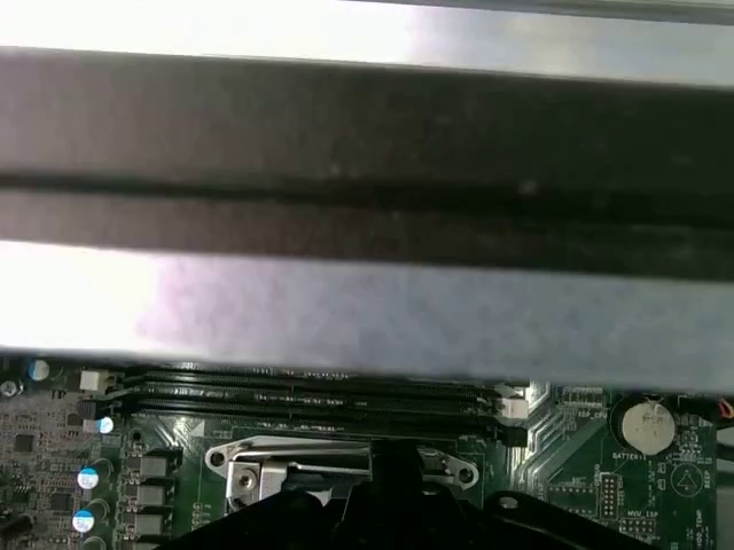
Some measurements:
Q: Guess how far the surface at (x=648, y=427) is from the lens. No need to be exact.
A: 167 millimetres
Q: Quick check: how far is the surface at (x=585, y=422) from the surface at (x=442, y=390)? No need to be exact.
A: 57 millimetres
Q: Depth of the surface at (x=442, y=390) from the viewer? No need to be exact.
A: 170 millimetres
Q: please estimate depth for the surface at (x=22, y=414)
No need to be exact.
A: 173 millimetres
Q: Depth estimate for the surface at (x=669, y=501), please. No need to be exact.
A: 171 millimetres
Q: Would you say the surface at (x=585, y=422) sits under 90 millimetres away from the camera? (Y/N)
A: N
